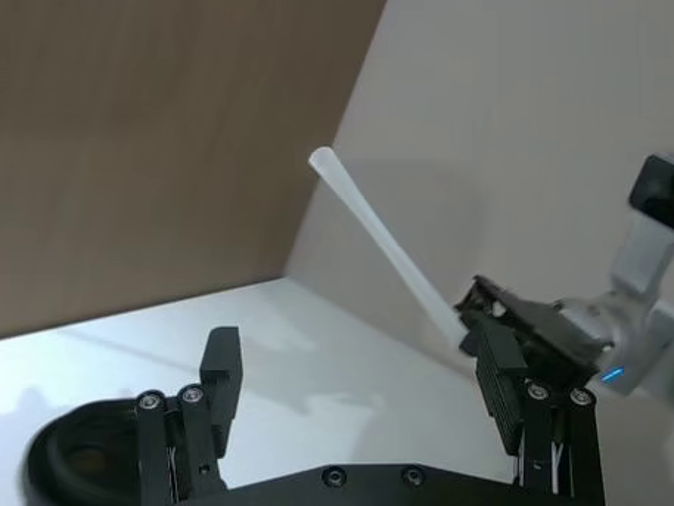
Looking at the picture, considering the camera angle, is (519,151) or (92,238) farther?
(519,151)

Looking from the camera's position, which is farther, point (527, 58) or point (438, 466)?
point (527, 58)

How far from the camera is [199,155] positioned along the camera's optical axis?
0.604m

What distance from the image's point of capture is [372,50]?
822 millimetres

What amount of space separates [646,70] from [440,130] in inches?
10.34

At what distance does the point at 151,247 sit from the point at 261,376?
0.579ft

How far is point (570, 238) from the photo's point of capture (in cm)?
75.3

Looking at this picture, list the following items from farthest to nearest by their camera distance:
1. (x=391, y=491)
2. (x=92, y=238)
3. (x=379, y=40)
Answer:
(x=379, y=40) > (x=92, y=238) > (x=391, y=491)

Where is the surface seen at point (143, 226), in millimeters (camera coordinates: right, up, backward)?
(-194, 27, -583)

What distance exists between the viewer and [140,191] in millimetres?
556

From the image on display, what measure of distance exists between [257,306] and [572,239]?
41.6 centimetres

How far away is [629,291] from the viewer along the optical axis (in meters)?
0.380

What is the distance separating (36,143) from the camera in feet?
1.441

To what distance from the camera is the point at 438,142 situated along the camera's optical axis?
0.807 meters

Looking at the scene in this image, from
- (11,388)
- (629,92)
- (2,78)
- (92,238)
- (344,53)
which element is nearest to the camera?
(2,78)

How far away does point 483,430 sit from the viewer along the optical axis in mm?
644

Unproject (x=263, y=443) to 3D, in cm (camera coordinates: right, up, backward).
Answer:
(-6.2, -15.9, -49.3)

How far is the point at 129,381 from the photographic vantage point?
19.98 inches

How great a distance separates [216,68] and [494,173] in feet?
1.327

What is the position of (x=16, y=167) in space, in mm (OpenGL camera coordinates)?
(-242, 65, -435)

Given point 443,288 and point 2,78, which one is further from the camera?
point 443,288

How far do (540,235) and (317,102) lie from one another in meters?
0.343

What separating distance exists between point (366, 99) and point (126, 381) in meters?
0.525
